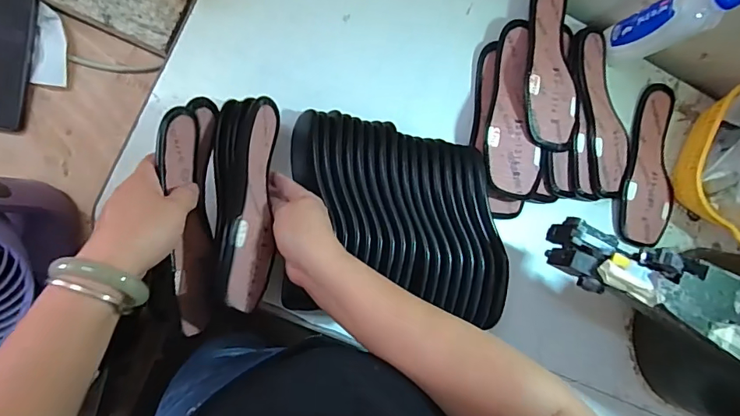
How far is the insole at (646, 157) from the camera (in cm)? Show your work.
Opposite edges: (671, 88), (633, 245)
Actual size ≈ 21.9 cm
Apparent size = √((671 − 633)² + (245 − 88)²) = 162 px
Focal length ≈ 450 px
Distance = focal length × actual size ÷ apparent size = 450 × 21.9 ÷ 162 = 60.8 cm
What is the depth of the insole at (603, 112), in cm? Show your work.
Opposite edges: (587, 27), (613, 197)
Actual size ≈ 22.8 cm
Apparent size = √((613 − 587)² + (197 − 27)²) = 172 px
Distance = focal length × actual size ÷ apparent size = 450 × 22.8 ÷ 172 = 59.7 cm
